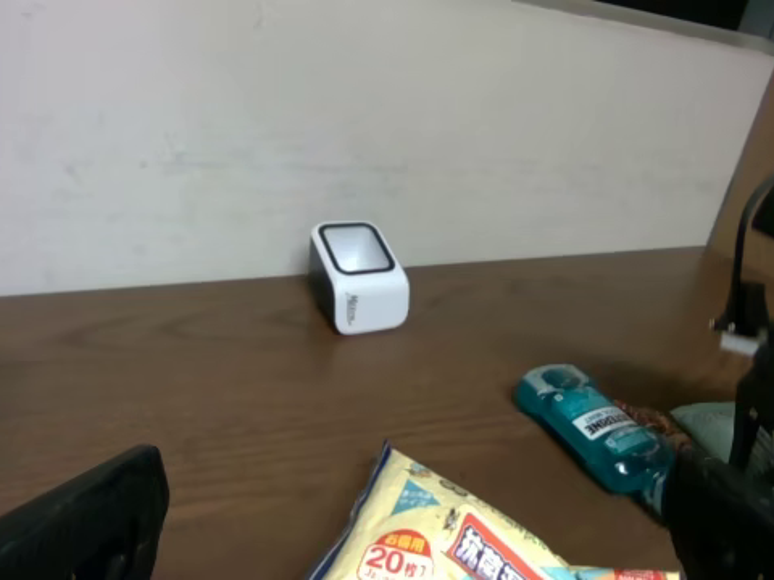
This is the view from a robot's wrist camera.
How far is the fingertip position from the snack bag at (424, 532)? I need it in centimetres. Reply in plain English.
22.3 centimetres in a straight line.
